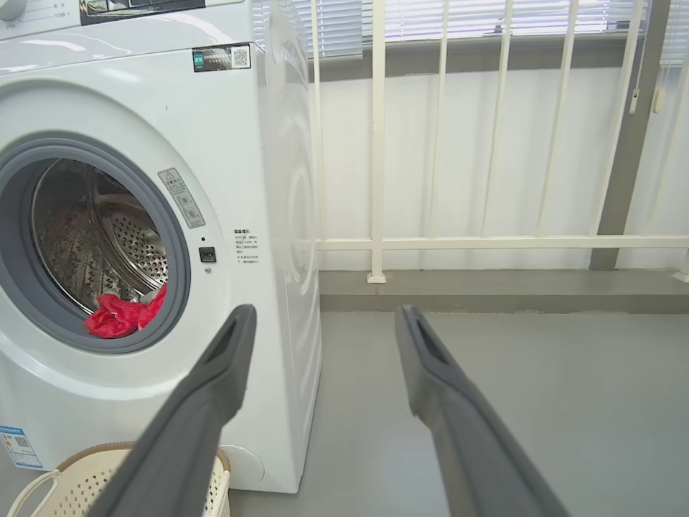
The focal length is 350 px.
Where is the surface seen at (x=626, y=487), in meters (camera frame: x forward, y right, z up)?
(0.620, 0.484, -0.395)

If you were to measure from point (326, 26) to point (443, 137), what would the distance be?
52.4cm

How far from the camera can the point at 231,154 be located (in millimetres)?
408

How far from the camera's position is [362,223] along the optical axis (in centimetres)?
130.2

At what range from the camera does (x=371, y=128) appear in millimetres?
1195

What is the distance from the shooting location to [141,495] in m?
0.050

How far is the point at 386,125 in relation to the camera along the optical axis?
1.210 metres

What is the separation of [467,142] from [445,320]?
23.88 inches

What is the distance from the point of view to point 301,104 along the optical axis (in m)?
0.613

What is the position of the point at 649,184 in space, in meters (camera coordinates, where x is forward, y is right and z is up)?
(1.234, 1.025, 0.250)

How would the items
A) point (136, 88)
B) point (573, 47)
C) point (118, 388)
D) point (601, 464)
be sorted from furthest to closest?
point (573, 47) > point (601, 464) > point (118, 388) > point (136, 88)

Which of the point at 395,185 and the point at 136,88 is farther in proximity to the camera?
the point at 395,185

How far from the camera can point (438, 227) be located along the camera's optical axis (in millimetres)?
1327

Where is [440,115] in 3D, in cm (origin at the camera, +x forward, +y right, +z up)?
(117.3, 31.0, 46.7)

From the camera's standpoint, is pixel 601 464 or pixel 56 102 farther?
pixel 601 464

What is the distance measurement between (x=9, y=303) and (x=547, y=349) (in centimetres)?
123.0

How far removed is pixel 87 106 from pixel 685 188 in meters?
1.664

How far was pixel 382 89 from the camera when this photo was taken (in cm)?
109.9

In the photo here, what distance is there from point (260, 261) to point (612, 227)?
135.5cm

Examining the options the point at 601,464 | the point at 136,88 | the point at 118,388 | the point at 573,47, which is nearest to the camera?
the point at 136,88

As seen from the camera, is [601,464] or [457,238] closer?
[601,464]

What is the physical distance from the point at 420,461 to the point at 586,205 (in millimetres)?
1096

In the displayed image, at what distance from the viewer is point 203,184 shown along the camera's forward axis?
0.420m
